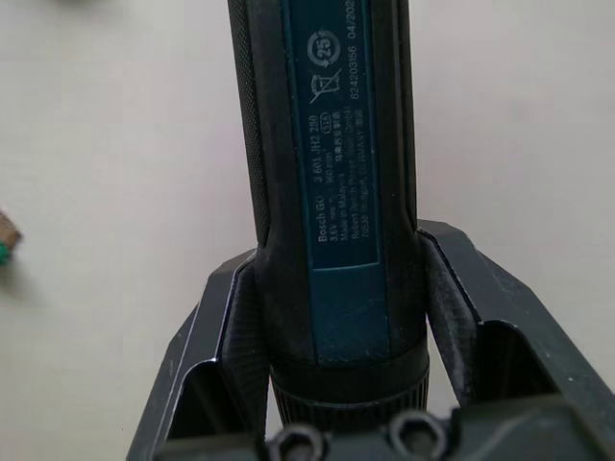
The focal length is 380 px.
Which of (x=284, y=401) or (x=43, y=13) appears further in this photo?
(x=43, y=13)

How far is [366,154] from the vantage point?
0.219 ft

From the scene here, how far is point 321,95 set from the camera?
0.211 feet

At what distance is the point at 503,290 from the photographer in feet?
0.21

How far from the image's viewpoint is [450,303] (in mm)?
67

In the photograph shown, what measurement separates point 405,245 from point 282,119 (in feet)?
0.11

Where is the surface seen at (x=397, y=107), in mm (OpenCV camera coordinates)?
(16, -22, 67)

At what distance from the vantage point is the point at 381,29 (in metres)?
0.06

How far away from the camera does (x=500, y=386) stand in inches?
2.40

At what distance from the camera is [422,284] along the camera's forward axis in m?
0.08

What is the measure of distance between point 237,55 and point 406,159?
3.7 centimetres

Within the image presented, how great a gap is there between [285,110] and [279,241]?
0.95 inches

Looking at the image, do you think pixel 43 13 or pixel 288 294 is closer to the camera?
pixel 288 294

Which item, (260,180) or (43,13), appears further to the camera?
(43,13)

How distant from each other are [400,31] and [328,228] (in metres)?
0.04

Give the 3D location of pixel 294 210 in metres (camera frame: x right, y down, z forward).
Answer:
(-0.003, -0.003, 0.069)

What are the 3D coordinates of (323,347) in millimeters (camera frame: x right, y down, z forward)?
(3, 24, 74)

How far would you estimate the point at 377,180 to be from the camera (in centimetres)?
6.8

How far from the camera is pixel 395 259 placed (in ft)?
0.24

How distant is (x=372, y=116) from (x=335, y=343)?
0.04m

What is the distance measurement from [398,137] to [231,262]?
0.04m
